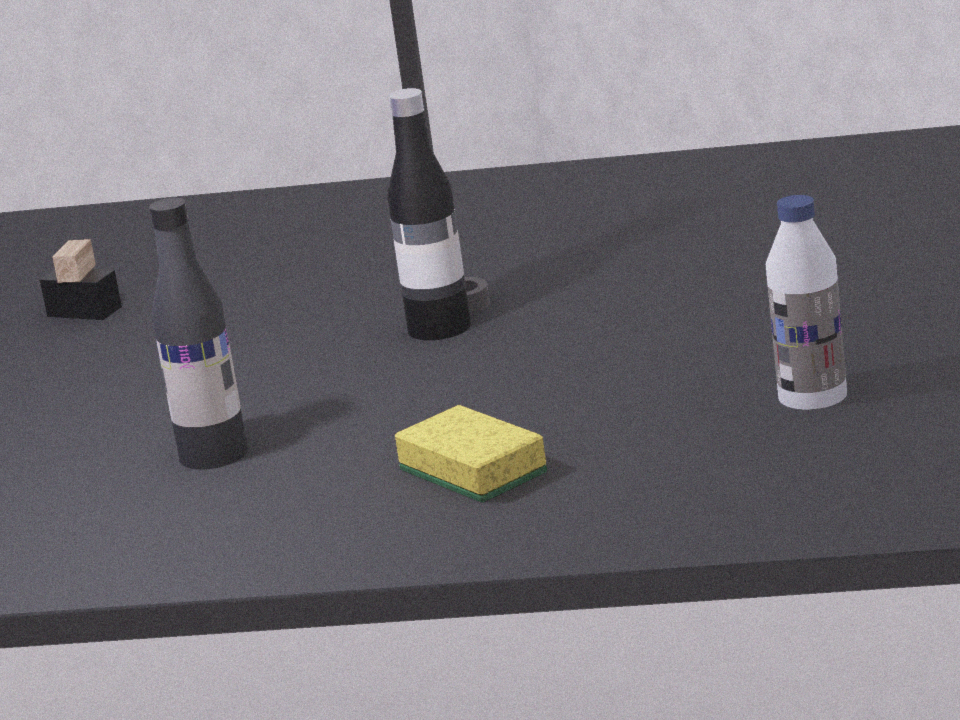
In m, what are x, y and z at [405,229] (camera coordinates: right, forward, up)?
(-0.068, 2.477, 0.120)

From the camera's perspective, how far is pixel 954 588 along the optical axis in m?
3.80

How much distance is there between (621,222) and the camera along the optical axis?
107.99 inches

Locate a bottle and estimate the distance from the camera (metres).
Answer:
(194, 348), 2.269 metres

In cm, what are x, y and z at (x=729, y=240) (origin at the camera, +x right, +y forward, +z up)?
(24.5, 265.5, 11.7)

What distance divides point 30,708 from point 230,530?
1729mm

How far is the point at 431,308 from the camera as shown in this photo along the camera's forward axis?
2503 mm

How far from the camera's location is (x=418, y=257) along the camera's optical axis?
248.4cm

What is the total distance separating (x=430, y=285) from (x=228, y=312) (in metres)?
0.26

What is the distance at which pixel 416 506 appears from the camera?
2190mm

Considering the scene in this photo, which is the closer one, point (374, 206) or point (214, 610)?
point (214, 610)

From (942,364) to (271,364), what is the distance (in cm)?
62.2

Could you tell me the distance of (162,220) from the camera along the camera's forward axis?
7.353 feet

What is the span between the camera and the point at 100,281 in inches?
105.05

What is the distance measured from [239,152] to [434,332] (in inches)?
100.76

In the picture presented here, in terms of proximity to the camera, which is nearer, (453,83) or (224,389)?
(224,389)

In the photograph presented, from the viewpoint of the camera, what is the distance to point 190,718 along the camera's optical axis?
374.3 cm
